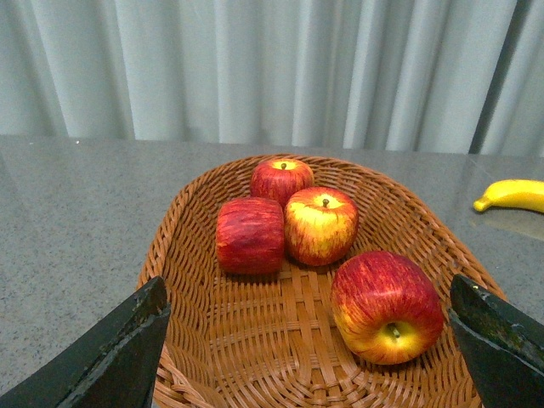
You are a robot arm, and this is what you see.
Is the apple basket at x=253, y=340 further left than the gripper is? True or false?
true

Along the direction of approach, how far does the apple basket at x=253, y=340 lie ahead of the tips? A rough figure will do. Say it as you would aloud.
nine centimetres

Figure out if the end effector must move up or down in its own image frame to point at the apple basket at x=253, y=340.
down

